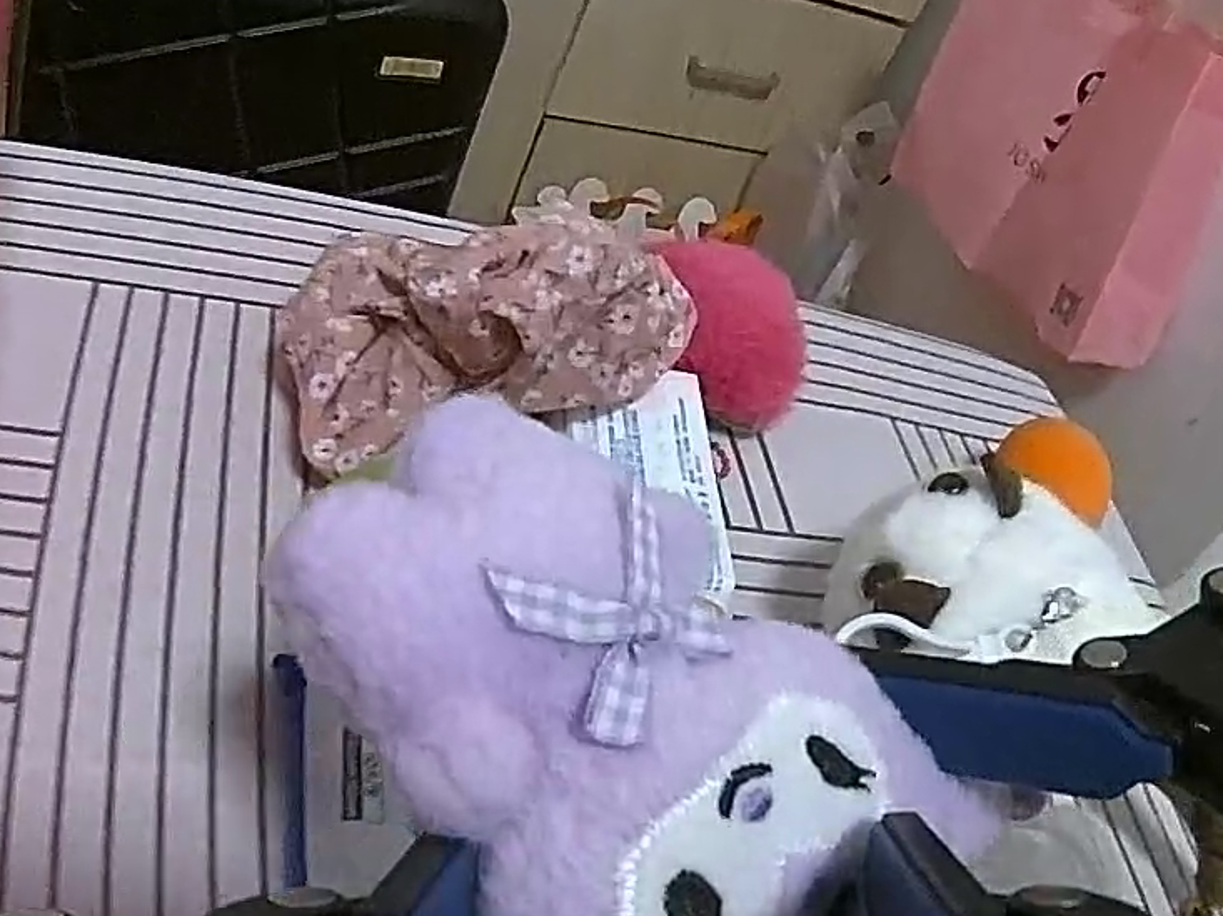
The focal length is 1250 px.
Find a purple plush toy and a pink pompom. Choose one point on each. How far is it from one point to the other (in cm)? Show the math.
Purple plush toy: at (654, 754), depth ≈ 15.5 cm
Pink pompom: at (739, 331), depth ≈ 34.9 cm
Difference in the image plane ≈ 9.0 cm
Depth difference = 34.9 − 15.5 = 19.4 cm
Total distance = √(difference in the image plane² + depth difference²) = √(9.0² + 19.4²) = 21.4 cm
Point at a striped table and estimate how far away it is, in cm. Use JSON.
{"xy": [120, 421], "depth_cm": 27.8}
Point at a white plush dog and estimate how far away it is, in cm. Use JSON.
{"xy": [970, 548], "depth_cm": 27.5}
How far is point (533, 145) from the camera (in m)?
1.19
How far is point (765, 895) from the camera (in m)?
0.15
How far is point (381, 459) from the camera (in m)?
0.27
